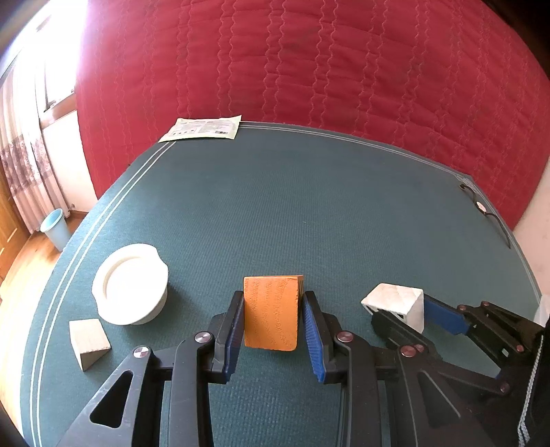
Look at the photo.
Between the spot at (x=425, y=277) and the spot at (x=366, y=75), the greater distance from the camera belongs to the spot at (x=366, y=75).
From the viewpoint of this photo, the spot at (x=420, y=262) is 17.8 centimetres away.
The spot at (x=395, y=94) and the spot at (x=362, y=241) differ in depth, and the closer of them is the spot at (x=362, y=241).
